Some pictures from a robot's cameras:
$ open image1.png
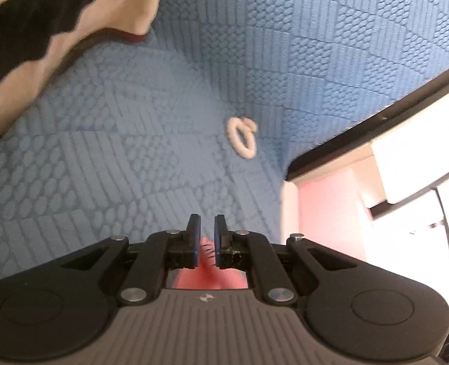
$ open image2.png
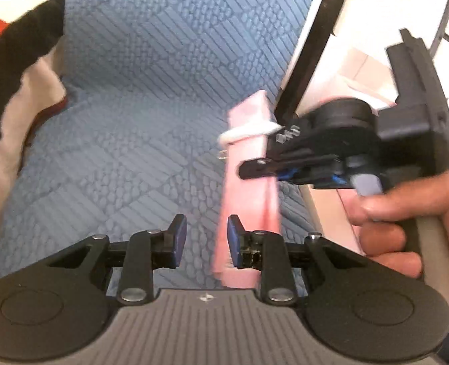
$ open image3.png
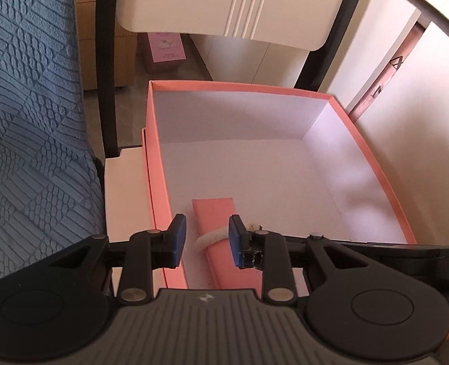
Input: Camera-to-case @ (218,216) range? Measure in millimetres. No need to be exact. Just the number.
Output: 320
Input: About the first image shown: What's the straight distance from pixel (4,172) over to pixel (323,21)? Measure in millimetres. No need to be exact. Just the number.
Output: 395
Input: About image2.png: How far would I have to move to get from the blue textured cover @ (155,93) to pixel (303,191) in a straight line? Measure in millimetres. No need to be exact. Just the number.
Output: 271
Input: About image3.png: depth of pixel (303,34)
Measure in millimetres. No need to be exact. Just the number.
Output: 308
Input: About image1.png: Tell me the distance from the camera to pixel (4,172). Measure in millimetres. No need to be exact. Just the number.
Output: 124
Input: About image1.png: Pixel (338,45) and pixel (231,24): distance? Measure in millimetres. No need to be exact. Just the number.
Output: 162
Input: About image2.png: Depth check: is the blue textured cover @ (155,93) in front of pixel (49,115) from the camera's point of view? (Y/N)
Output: N.
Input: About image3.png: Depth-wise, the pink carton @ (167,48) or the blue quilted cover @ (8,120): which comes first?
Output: blue quilted cover
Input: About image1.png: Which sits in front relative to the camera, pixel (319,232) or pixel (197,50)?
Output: pixel (197,50)
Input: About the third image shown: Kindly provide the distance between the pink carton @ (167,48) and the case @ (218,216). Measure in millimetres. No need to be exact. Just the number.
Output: 900
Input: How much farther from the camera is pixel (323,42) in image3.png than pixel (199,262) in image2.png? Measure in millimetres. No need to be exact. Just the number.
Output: 91
